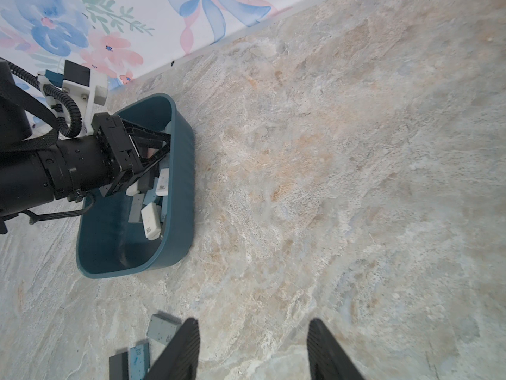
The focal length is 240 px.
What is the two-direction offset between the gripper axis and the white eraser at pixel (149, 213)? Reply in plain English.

Aligning the claw with the white eraser at pixel (149, 213) in the tool frame takes 157 millimetres to the left and 88 millimetres down.

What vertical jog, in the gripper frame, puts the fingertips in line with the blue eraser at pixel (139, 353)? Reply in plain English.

In the tool frame, the up-or-down offset from the tool line to the blue eraser at pixel (139, 353) is 216 millimetres down.

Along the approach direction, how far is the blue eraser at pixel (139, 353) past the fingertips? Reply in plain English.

The remaining forward travel before the fingers are even with the blue eraser at pixel (139, 353) is 126 millimetres.

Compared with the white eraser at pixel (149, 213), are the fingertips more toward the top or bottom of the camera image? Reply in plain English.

The fingertips are nearer the bottom of the camera image than the white eraser at pixel (149, 213).

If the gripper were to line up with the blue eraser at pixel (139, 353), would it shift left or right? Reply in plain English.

To center on the blue eraser at pixel (139, 353), the arm must translate left.

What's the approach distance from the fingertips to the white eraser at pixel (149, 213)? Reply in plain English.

Moving straight along its axis, the tool tip reaches the level of the white eraser at pixel (149, 213) after 238 millimetres.

